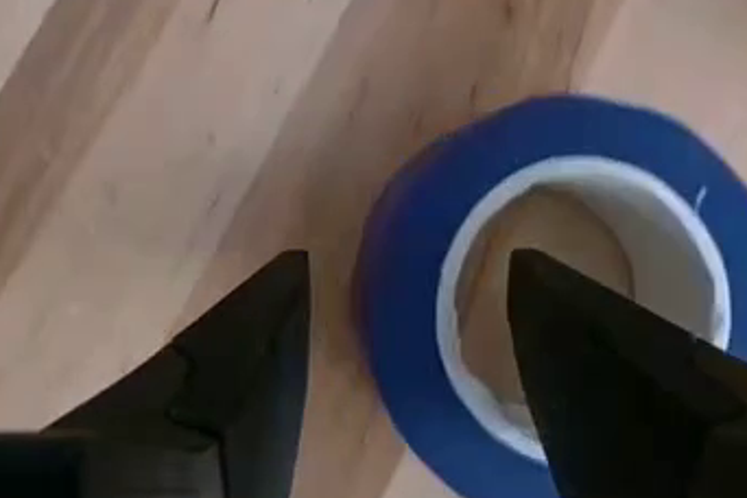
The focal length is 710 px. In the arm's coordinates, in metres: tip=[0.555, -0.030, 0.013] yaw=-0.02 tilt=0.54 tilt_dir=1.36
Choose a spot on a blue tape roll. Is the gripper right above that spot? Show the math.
Blue tape roll: pixel (549, 129)
Where the gripper would land: (415, 277)
Offset right in the image ~ 0.017 m
Offset up in the image ~ 0.021 m
Image right, in the arm's axes = (cos(yaw), sin(yaw)) = (cos(-0.02), sin(-0.02)) = (1.000, -0.020)
Image up, in the arm's axes = (-sin(yaw), cos(yaw)) = (0.020, 1.000)
Move = offset right * image right + offset up * image up = 0.017 * (1.000, -0.020) + 0.021 * (0.020, 1.000) = (0.017, 0.021) m
Target = tip + move = (0.555, -0.030) + (0.017, 0.021) = (0.572, -0.009) m
Distance to move = sqrt(0.017**2 + 0.021**2) = 0.027 m
Lined up (within 0.02 m)? 0.027 >= 0.02, so no
